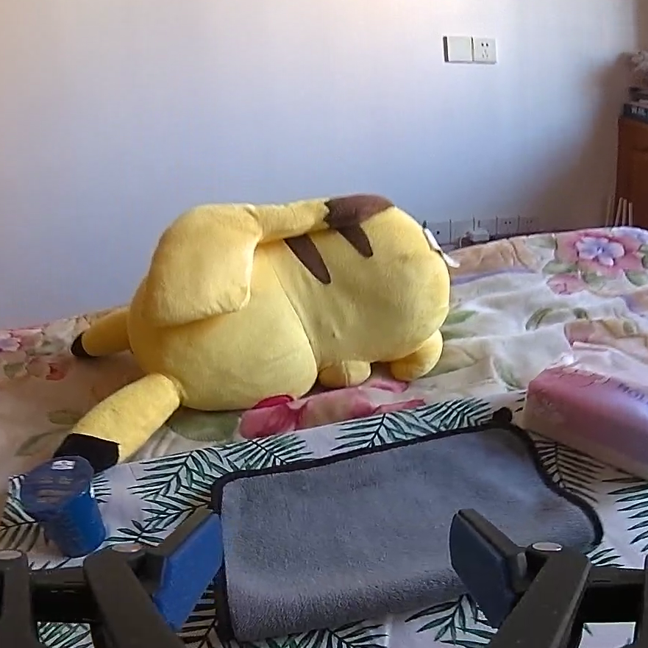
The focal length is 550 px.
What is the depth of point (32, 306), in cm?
147.8
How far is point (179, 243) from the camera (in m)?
0.53
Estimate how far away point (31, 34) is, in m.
1.06
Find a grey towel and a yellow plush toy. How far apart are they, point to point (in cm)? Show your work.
Grey towel: pixel (378, 524), depth ~ 41.3 cm
Yellow plush toy: pixel (290, 304), depth ~ 58.2 cm
Gap in the image plane ~ 21.3 cm
Depth gap = 58.2 - 41.3 = 16.9 cm
Total distance = sqrt(gap in the image plane**2 + depth gap**2) = sqrt(21.3**2 + 16.9**2) = 27.2 cm
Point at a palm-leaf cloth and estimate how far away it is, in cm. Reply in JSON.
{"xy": [304, 454], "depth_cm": 50.5}
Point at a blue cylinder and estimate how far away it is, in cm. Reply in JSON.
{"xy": [63, 507], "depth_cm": 37.2}
